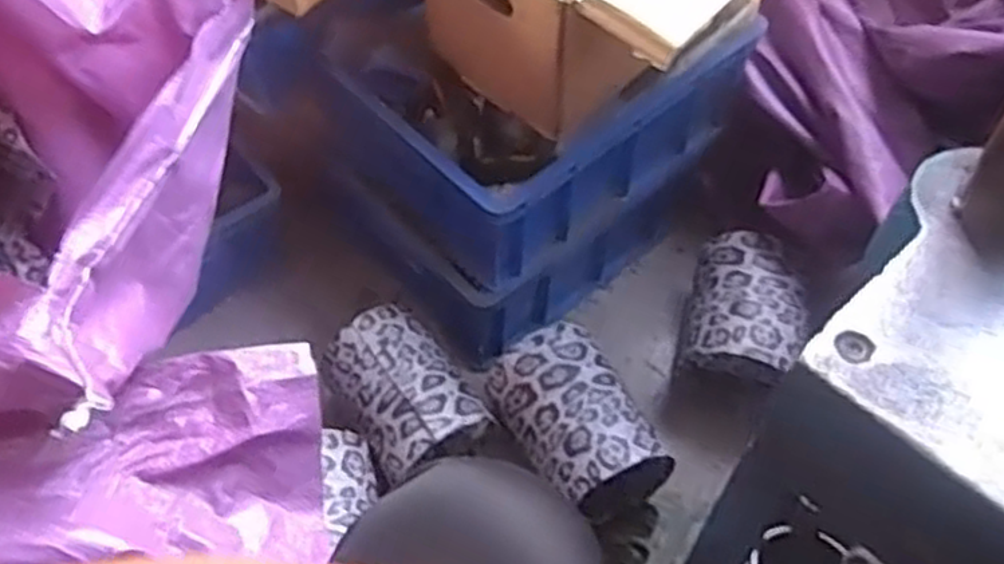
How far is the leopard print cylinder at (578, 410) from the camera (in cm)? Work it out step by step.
Edge pixels: (517, 342), (637, 506)
Real size ≈ 20.8 cm
Size in the image = √((637 − 517)² + (506 − 342)²) = 203 px
Focal length ≈ 900 px
Depth = focal length × real size / size in the image = 900 × 20.8 / 203 = 92.2 cm
